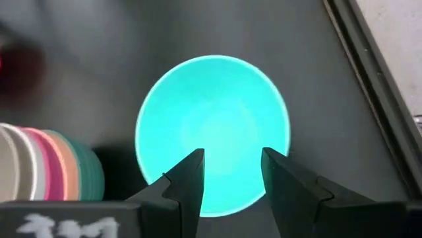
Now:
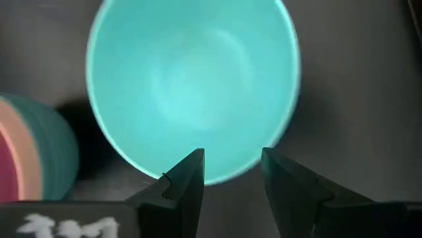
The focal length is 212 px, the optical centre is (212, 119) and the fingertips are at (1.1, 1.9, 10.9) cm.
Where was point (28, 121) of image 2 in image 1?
[75, 151]
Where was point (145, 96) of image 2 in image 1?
[175, 143]
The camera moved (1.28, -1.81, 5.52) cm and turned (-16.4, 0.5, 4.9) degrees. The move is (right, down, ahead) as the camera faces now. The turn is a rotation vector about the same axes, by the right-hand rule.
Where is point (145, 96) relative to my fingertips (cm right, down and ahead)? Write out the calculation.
Match in image 1: (175, 143)
Lens distortion: small
Corrected for the turn = (175, 143) rotated by (16.4, -0.5, -4.9) degrees = (172, 85)
Shift in x = 172 - 145 = 27 px
Pixels from centre = 172 - 212 = -40 px
Depth = (focal length * move right - pixels from centre * move ahead) / shift = (212 * 1.28 - (-40) * 5.52) / 27 = (271.36 - (-220.8)) / 27 = 492.16 / 27 = 18.2 cm
Right of the camera = (x - centre x) * depth / focal length = (145 - 212) * 18.2 / 212 = -5.8 cm
Down from the camera = (y - centre y) * depth / focal length = (96 - 119) * 18.2 / 212 = -2.0 cm
Offset = (right, down, depth) - fingertips = (-5.8, -2.0, 18.2) - (1.1, 1.9, 10.9) = (-6.9, -3.9, 7.3) cm
Between the fingers? no
